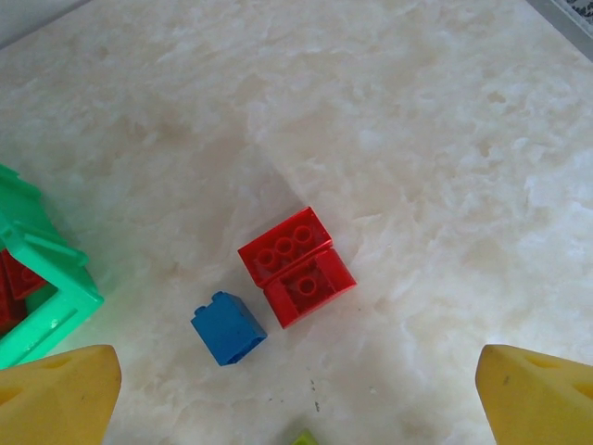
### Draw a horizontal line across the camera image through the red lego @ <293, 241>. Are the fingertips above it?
No

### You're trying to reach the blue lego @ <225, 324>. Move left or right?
Left

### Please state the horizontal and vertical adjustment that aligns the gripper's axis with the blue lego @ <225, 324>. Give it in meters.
0.048 m left, then 0.095 m down

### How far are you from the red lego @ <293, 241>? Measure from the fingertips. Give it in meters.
Approx. 0.180 m

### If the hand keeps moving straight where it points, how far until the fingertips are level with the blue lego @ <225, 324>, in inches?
Approx. 4.9 in

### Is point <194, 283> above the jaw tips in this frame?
Yes

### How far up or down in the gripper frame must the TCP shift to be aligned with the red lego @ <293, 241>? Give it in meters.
0.056 m down

